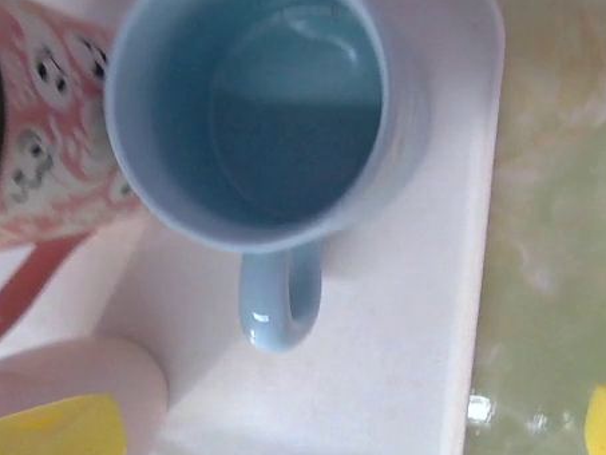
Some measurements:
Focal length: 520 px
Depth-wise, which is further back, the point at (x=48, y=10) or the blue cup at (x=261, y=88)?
The blue cup at (x=261, y=88)
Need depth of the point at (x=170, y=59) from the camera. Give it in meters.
0.184 m
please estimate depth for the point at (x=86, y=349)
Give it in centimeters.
24.0 cm
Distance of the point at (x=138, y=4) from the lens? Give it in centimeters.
15.7 cm
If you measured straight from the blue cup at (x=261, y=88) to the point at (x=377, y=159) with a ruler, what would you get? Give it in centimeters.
10.3 cm
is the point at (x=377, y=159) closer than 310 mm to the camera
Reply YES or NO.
YES
